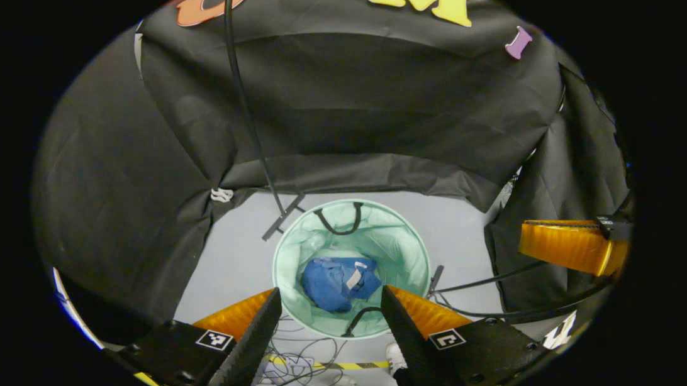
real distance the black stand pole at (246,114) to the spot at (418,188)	847mm
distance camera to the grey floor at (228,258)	924mm
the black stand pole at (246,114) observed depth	493mm
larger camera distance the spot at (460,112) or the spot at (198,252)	the spot at (198,252)
